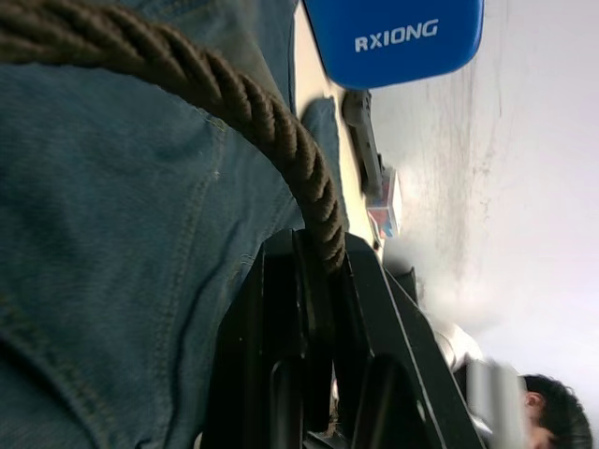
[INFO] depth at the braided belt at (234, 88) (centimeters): 6.1
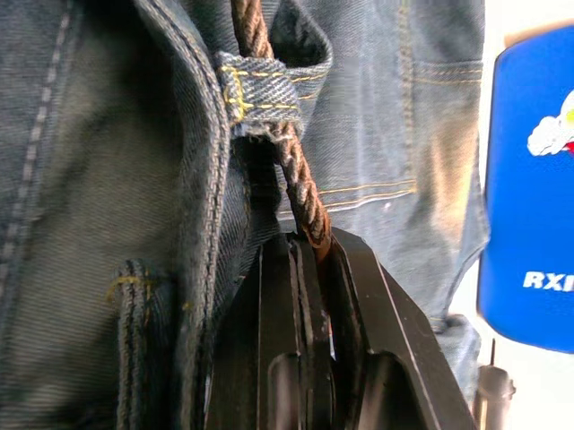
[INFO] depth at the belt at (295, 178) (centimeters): 8.1
